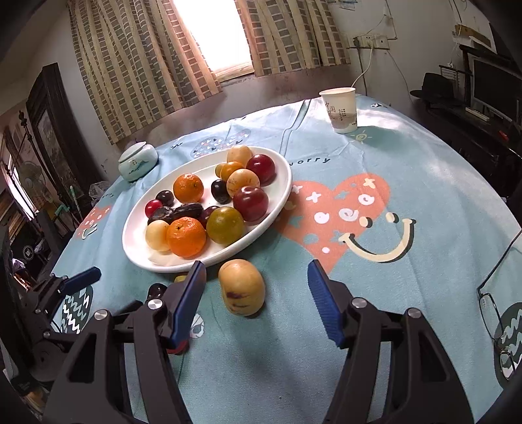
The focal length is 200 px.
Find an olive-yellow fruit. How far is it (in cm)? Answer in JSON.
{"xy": [240, 279], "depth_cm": 13.7}
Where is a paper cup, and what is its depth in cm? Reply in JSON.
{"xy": [339, 100], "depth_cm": 29.9}
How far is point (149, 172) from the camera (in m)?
0.54
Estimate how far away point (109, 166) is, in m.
1.28
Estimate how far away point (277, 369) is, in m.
0.11
